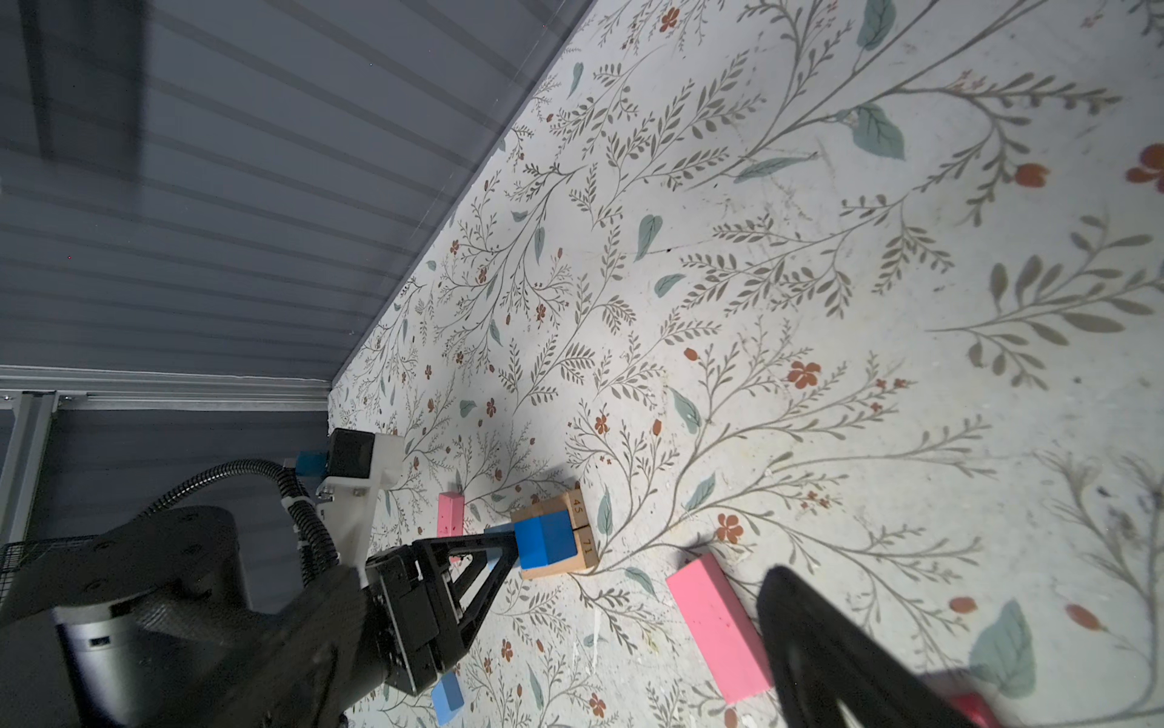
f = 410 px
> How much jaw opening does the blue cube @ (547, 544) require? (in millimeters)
Just about 39 millimeters.
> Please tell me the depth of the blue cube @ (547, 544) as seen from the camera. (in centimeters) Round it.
Its depth is about 28 centimeters.
